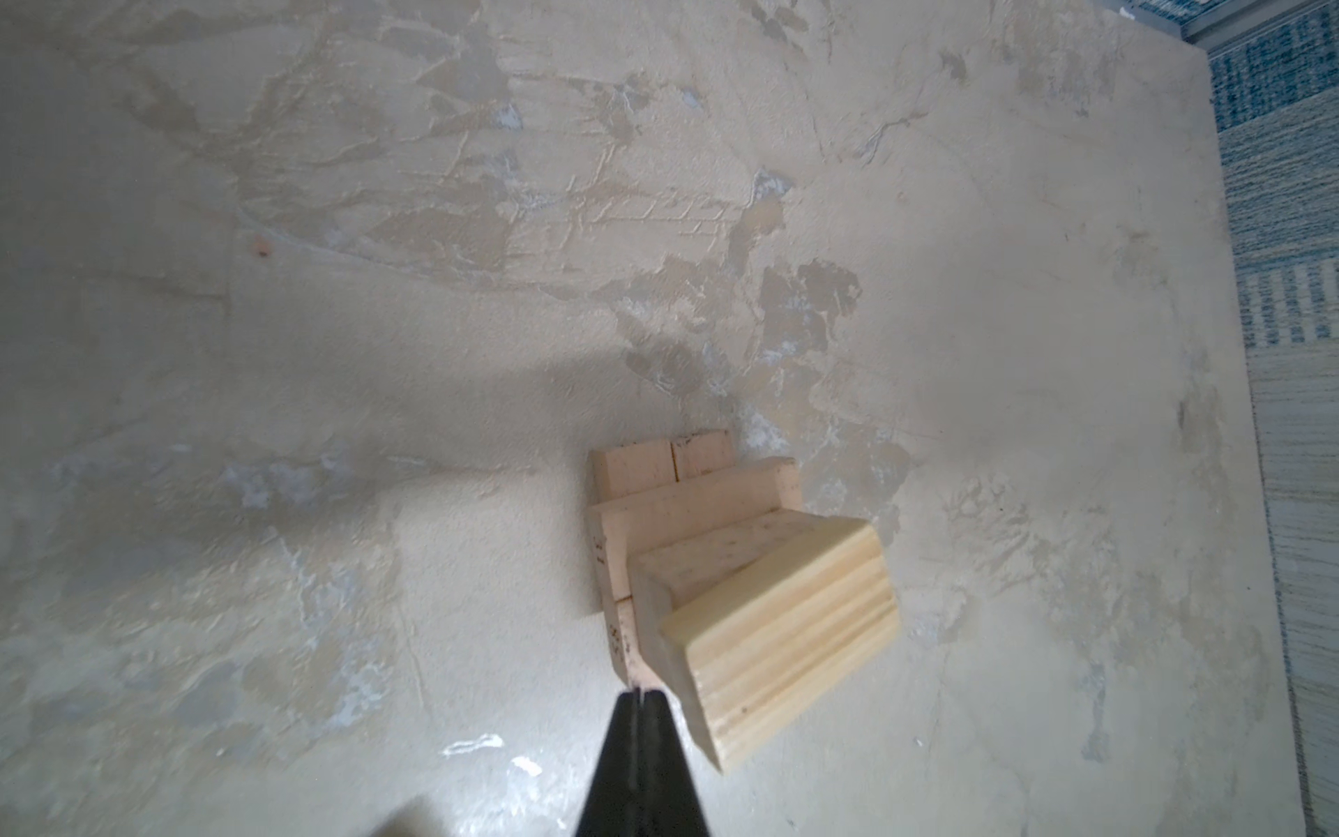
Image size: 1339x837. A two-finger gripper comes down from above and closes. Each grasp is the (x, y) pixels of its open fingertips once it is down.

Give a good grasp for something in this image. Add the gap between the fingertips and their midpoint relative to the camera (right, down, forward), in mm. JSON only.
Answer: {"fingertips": [[598, 632], [823, 503]], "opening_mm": 81, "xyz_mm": [24, 43, 137]}

